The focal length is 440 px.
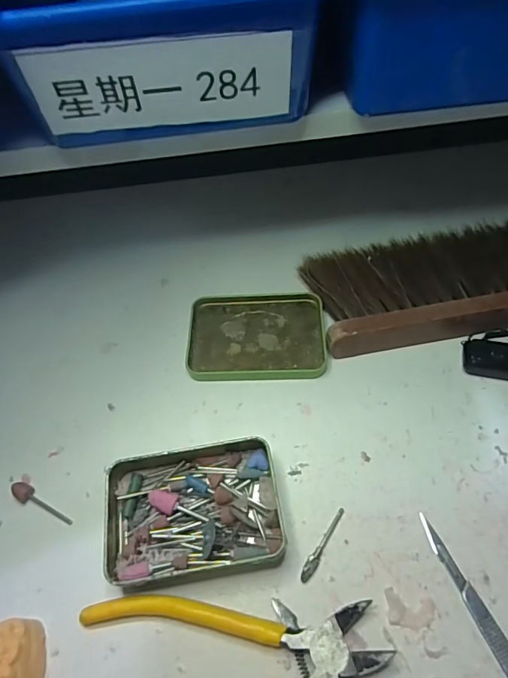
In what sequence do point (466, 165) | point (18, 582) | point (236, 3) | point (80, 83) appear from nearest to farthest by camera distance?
point (236, 3) → point (80, 83) → point (18, 582) → point (466, 165)

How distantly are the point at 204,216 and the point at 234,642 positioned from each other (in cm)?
36.8

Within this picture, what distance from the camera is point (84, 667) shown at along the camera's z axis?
0.22 m

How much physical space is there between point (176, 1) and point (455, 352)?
260 mm

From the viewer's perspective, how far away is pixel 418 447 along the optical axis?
0.27 meters

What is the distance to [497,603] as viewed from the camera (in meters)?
0.23

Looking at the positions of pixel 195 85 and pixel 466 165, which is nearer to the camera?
pixel 195 85

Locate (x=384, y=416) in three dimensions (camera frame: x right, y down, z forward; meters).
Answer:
(0.085, 0.050, 0.286)

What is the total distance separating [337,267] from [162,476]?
7.52 inches

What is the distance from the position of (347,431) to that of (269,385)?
6.0 cm

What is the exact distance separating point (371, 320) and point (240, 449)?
0.396 feet

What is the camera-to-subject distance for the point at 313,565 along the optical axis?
240mm

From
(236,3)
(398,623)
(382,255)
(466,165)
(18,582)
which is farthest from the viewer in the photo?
(466,165)

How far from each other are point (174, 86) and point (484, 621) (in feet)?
0.99

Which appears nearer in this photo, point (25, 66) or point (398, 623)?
point (25, 66)

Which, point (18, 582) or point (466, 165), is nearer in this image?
point (18, 582)

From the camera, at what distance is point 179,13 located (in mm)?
174

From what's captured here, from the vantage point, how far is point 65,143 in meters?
0.23

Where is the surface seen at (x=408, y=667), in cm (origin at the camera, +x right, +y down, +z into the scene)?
(7.5, 16.0, 21.4)

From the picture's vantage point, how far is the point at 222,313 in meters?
0.34

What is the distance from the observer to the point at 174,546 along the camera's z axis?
24.3 centimetres

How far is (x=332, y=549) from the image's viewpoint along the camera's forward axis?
244 millimetres

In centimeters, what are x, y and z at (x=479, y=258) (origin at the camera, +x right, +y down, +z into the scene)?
(16.7, -5.9, 32.6)
